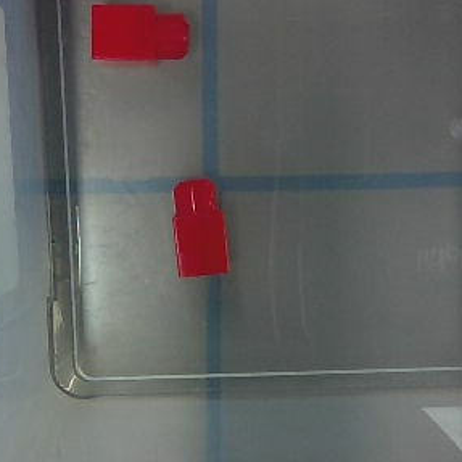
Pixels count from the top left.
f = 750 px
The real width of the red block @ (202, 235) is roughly 2.9 centimeters.
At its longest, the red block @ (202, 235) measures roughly 5.8 centimeters.
